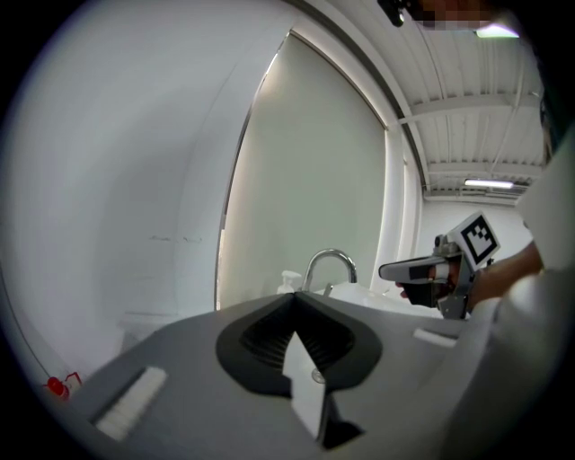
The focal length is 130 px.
I want to know how far the point at (296, 208) is from the camera.

Roughly 59.2cm.

Quick sanity check: the point at (197, 149) more than 40cm out from the camera? Yes or no?

No.

Tell me how far it is between the point at (191, 238) and the point at (254, 199).

Roughly 27.2cm.

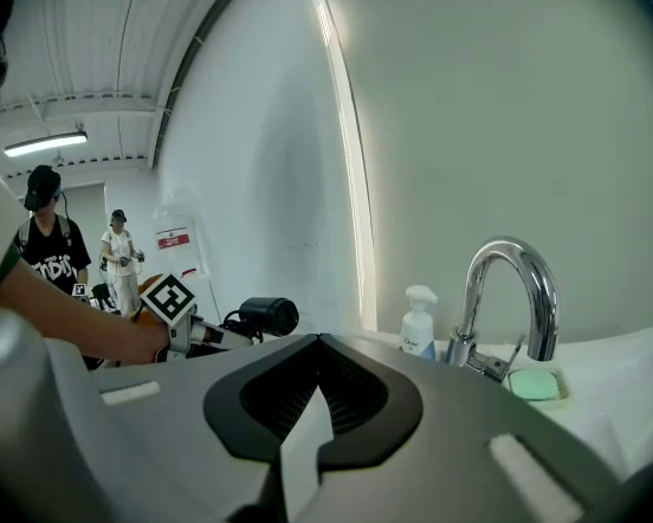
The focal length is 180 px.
I want to know how far the point at (376, 212) is from the camera.

Roughly 45.2cm.

Quick sanity check: the point at (426, 205) more than 70cm out from the camera? Yes or no?

No.

Tell me how far it is between the point at (309, 281) and the point at (304, 118).

Roughly 41.2cm.

